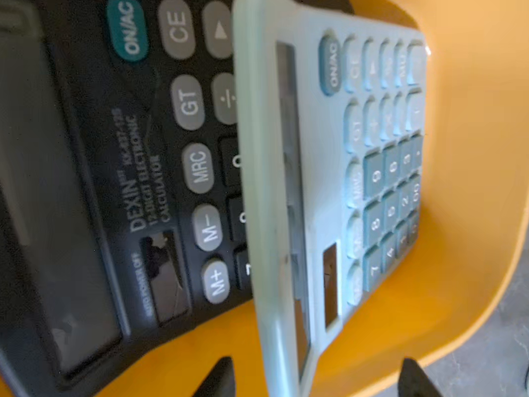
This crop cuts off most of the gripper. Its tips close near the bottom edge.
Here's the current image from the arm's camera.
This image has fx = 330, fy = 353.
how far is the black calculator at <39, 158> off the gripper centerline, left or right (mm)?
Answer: 69 mm to the left.
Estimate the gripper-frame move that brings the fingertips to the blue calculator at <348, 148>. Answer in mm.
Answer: 14 mm to the right, 44 mm up, 57 mm forward.
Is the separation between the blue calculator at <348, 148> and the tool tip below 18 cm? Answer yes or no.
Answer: Yes.
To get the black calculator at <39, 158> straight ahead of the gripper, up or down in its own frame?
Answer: Up.
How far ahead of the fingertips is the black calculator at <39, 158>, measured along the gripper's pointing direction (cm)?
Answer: Approximately 1.6 cm.
